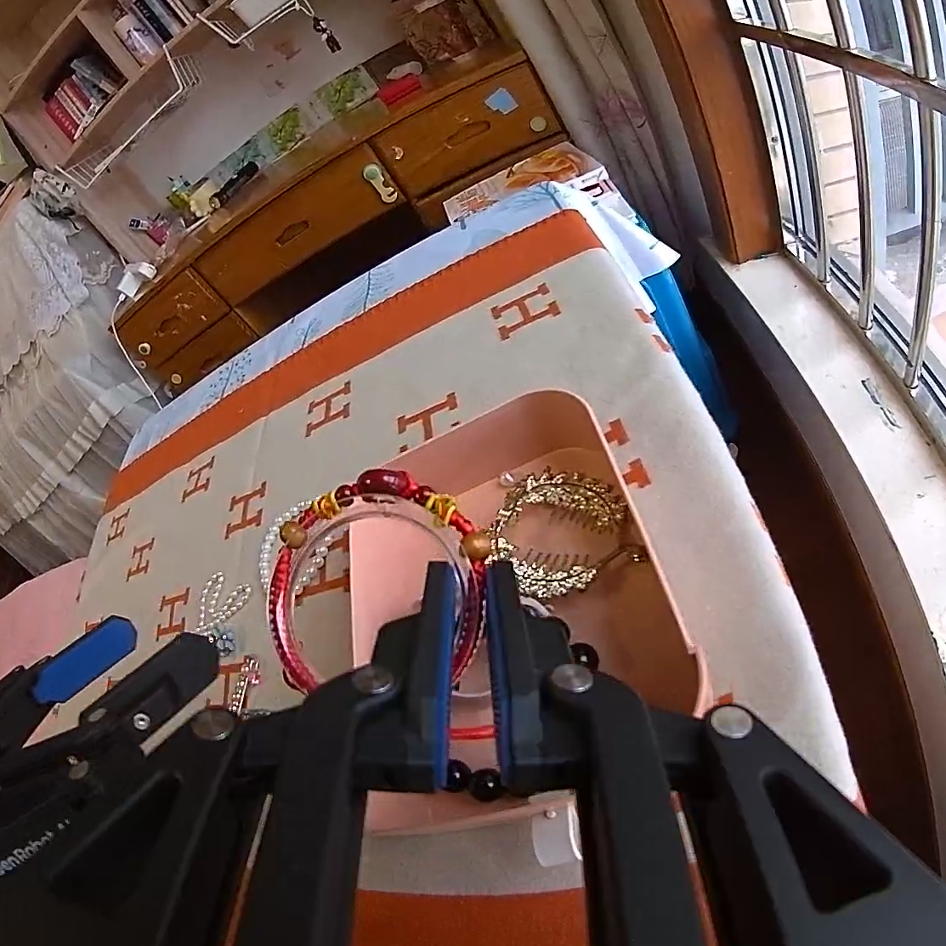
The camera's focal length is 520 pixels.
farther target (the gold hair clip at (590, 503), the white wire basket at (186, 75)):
The white wire basket.
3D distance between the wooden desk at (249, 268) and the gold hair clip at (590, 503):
1055 mm.
